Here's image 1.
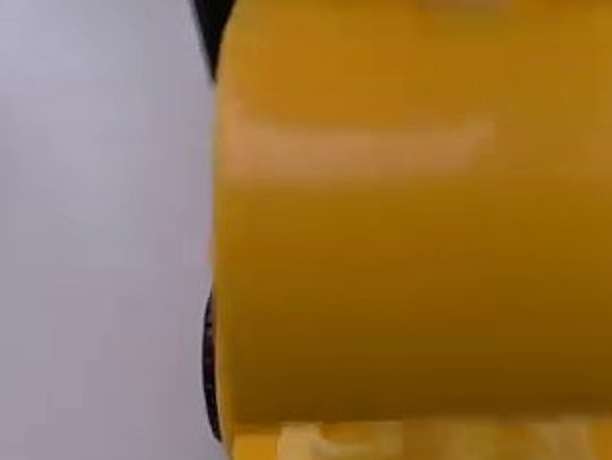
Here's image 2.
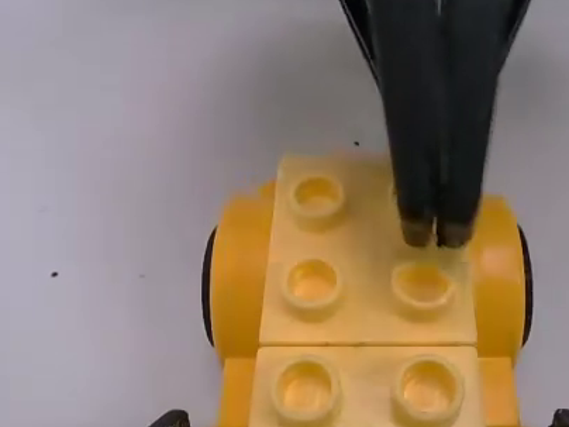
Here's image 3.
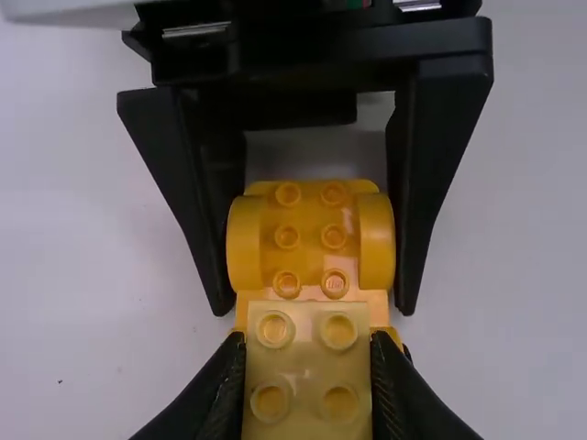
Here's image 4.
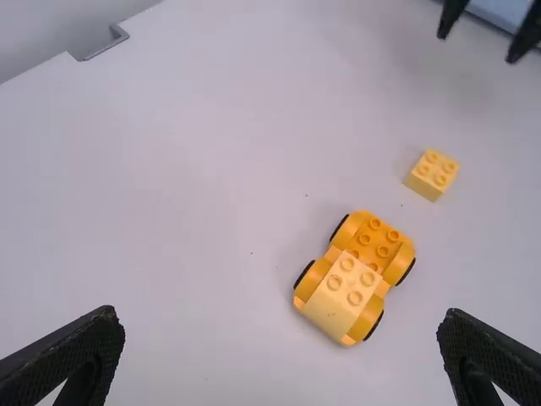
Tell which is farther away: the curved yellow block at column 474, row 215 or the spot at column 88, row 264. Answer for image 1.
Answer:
the spot at column 88, row 264
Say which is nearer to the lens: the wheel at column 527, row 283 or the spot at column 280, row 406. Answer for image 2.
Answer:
the spot at column 280, row 406
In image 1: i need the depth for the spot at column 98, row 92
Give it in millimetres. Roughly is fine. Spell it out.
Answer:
two hundred thirteen millimetres
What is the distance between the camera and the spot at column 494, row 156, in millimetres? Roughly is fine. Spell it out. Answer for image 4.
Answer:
three hundred eighteen millimetres
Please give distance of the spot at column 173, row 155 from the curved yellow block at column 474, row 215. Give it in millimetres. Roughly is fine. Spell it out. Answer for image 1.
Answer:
one hundred forty-nine millimetres
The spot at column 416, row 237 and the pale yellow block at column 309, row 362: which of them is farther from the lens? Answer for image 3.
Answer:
the spot at column 416, row 237
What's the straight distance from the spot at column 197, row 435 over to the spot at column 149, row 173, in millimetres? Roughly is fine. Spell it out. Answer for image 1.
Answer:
seventy-three millimetres
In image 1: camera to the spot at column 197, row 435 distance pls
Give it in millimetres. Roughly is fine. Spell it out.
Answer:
one hundred thirty millimetres
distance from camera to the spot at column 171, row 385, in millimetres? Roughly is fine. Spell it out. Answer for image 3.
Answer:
one hundred thirty-three millimetres
